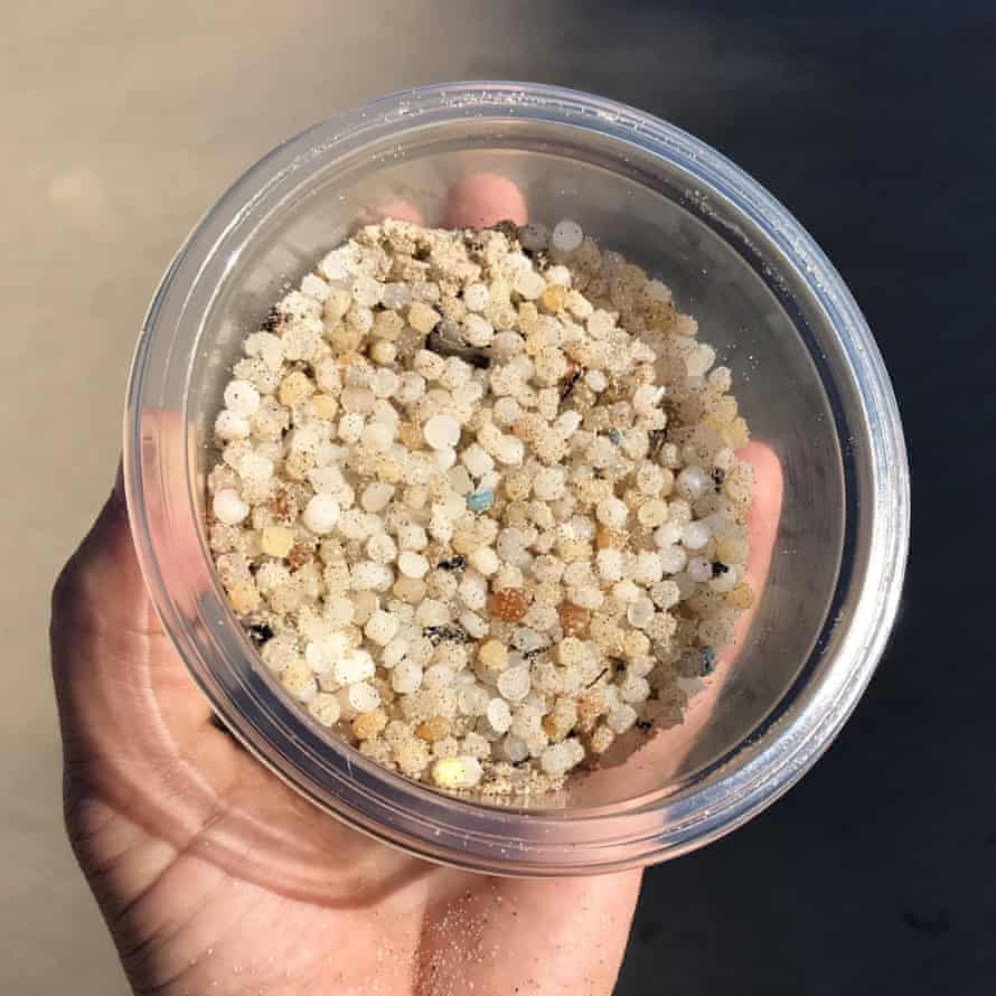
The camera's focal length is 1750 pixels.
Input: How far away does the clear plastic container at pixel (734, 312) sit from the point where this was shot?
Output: around 0.267 m
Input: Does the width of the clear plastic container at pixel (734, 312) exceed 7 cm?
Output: yes
